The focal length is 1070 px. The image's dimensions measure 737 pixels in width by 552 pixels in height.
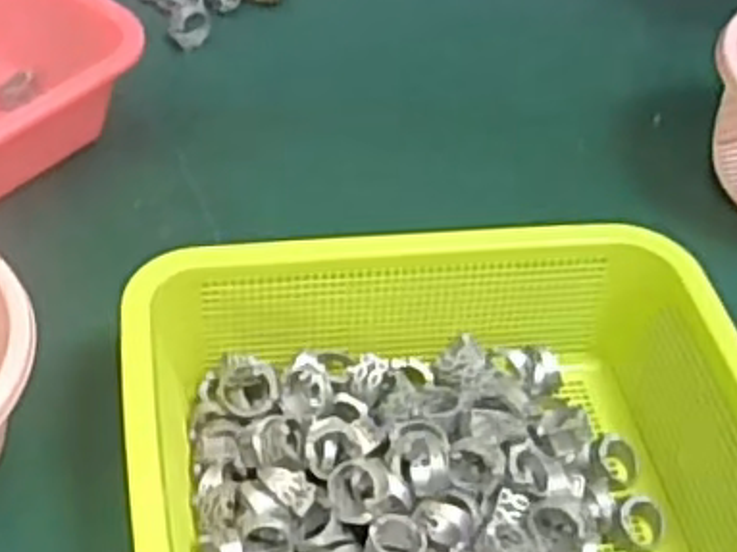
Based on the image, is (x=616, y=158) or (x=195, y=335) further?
(x=616, y=158)

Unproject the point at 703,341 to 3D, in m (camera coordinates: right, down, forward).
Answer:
(0.146, 0.030, 0.486)

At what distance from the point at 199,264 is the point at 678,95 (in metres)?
0.368

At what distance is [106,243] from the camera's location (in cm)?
56.1

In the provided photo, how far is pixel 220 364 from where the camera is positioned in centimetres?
49.5

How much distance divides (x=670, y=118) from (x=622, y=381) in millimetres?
229

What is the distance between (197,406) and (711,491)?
0.753ft

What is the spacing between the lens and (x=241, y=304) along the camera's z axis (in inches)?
19.64

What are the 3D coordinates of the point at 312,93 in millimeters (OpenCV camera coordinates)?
(-36, -115, 692)

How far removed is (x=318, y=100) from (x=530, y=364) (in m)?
0.248

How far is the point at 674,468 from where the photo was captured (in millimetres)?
494

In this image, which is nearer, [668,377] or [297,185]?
[668,377]

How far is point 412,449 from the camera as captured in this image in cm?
45.0

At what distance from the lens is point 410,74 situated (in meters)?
0.711

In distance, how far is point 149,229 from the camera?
582 mm

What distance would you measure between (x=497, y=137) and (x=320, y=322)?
0.222 metres

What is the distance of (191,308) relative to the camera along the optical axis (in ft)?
1.588

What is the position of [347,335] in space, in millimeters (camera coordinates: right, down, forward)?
(-11, 29, 522)

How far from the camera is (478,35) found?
739mm

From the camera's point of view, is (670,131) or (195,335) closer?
(195,335)

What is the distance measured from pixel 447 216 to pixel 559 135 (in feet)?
0.325
